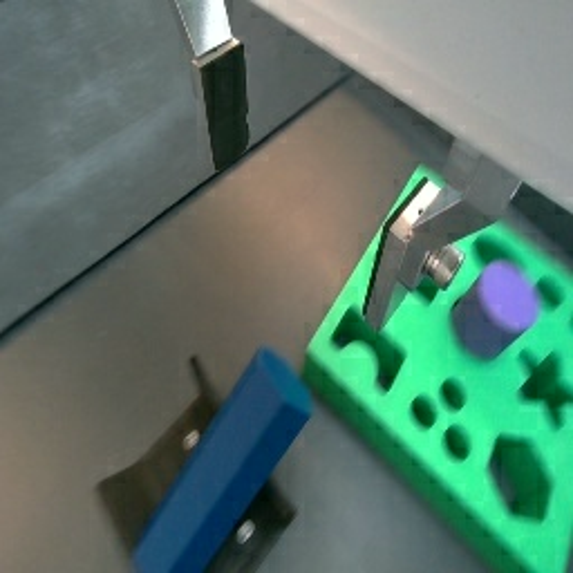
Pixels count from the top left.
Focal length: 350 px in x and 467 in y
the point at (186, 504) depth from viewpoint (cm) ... 23.5
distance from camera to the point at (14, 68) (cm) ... 34.0
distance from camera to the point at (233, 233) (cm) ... 42.1
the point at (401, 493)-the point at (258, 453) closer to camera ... point at (258, 453)
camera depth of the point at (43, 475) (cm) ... 30.7
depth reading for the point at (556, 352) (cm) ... 33.0
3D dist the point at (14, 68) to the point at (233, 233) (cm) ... 24.8
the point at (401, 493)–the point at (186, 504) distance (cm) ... 19.7
